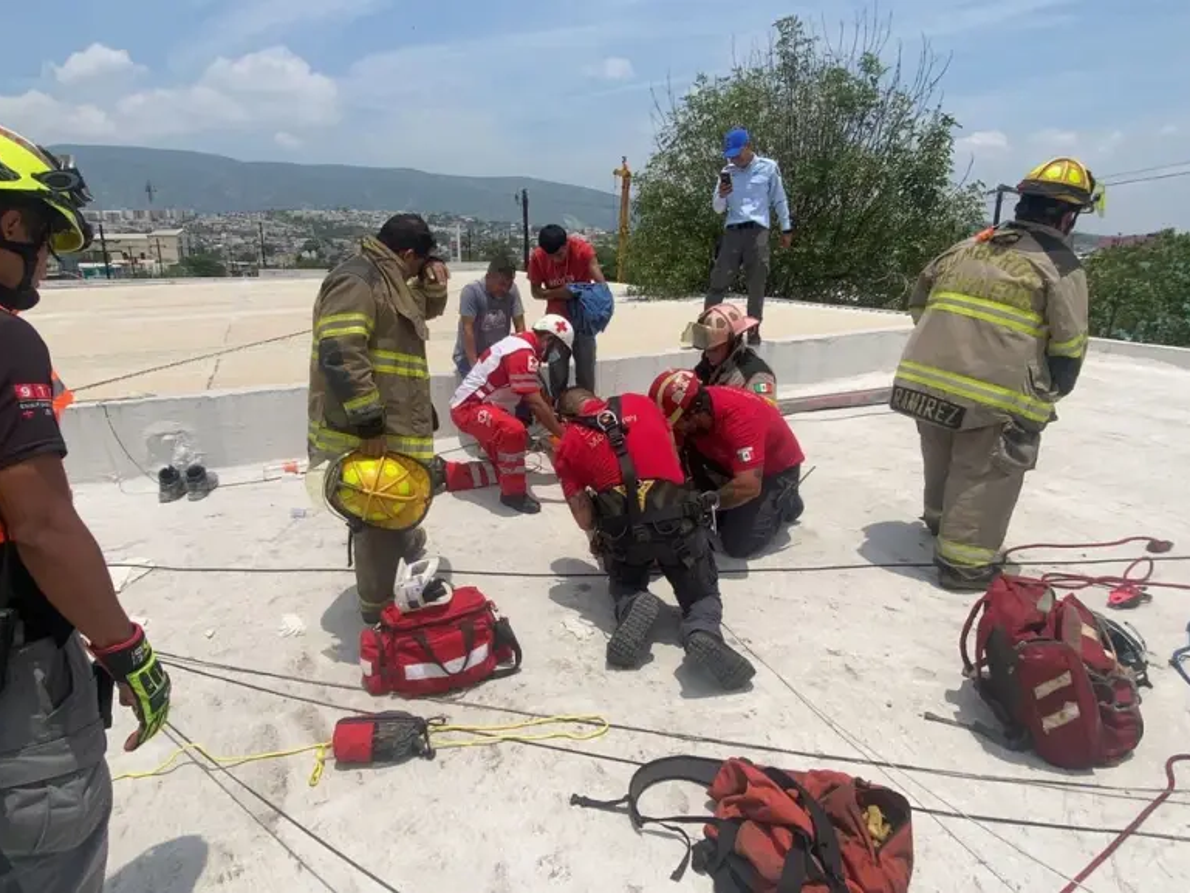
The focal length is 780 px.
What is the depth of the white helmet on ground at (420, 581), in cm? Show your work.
Endpoints: (395, 587), (453, 587)
Physical size: about 22.9 cm
Apparent size = 453 - 395 = 58 px
Depth = focal length * physical size / apparent size = 780 * 22.9 / 58 = 308.0 cm
